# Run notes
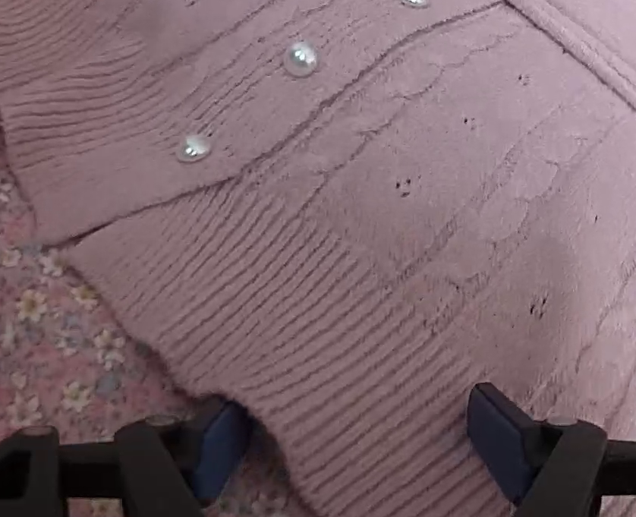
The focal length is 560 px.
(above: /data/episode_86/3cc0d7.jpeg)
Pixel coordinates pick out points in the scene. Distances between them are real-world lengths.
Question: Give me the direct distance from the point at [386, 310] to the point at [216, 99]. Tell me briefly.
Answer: The distance is about 9.7 centimeters.

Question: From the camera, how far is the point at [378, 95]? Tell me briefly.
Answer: It's 21.0 centimeters away.

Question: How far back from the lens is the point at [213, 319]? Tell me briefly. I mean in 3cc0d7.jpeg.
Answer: Maybe 15.0 centimeters.

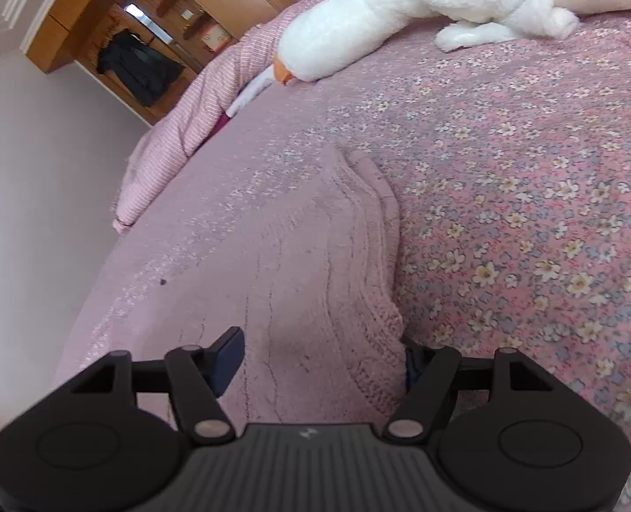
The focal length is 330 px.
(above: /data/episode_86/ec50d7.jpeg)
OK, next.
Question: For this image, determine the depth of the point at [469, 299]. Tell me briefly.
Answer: It's roughly 13.1 centimeters from the lens.

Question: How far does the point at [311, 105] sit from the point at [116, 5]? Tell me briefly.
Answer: That's roughly 340.6 centimeters.

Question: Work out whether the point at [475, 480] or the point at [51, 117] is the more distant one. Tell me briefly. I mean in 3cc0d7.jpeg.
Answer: The point at [51, 117] sits farther back.

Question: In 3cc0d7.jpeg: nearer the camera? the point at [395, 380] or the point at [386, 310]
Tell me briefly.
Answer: Pretty sure it's the point at [395, 380].

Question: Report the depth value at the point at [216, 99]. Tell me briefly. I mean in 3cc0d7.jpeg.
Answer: Somewhere near 19.4 centimeters.

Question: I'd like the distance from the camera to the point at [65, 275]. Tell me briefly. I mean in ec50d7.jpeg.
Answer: Somewhere near 177.8 centimeters.

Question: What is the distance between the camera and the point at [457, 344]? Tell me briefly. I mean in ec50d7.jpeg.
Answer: The depth is 12.3 centimeters.

